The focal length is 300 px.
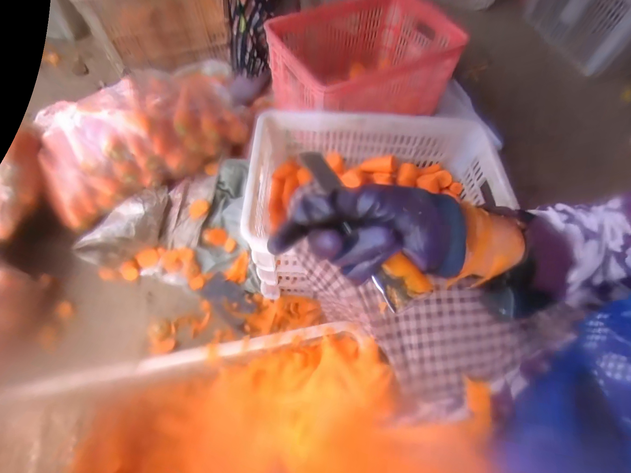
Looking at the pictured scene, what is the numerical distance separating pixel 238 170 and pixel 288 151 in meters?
0.17

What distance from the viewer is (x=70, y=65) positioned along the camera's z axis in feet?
4.39

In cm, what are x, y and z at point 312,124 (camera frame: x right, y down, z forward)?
(-0.7, -27.1, 71.5)

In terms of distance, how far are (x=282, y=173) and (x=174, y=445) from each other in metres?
0.64

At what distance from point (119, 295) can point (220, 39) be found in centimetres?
114.0

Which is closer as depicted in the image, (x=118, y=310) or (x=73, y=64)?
(x=118, y=310)

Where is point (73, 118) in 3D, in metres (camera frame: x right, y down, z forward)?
(-0.639, -0.312, 0.785)

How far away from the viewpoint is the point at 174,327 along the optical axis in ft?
2.27

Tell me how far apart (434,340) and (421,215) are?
0.16 metres

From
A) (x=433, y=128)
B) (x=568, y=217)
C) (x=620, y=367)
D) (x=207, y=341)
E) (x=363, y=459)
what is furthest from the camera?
(x=433, y=128)

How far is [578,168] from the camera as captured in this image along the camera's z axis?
153.2 centimetres

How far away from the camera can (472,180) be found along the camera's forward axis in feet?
2.25

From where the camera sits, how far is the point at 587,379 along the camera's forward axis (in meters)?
0.29

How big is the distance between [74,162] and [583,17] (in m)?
1.79

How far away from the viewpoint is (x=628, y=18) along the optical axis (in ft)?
3.69

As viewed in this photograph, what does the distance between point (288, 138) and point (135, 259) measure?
512 millimetres

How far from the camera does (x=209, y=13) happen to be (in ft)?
3.98

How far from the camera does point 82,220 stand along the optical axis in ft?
2.66

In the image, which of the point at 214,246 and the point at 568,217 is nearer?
the point at 568,217

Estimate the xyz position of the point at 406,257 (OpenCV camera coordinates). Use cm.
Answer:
(7.1, 1.6, 23.4)

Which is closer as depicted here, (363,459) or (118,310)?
(363,459)

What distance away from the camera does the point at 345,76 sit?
1.59 meters

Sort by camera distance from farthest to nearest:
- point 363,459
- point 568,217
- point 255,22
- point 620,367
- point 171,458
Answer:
point 255,22 → point 171,458 → point 363,459 → point 568,217 → point 620,367
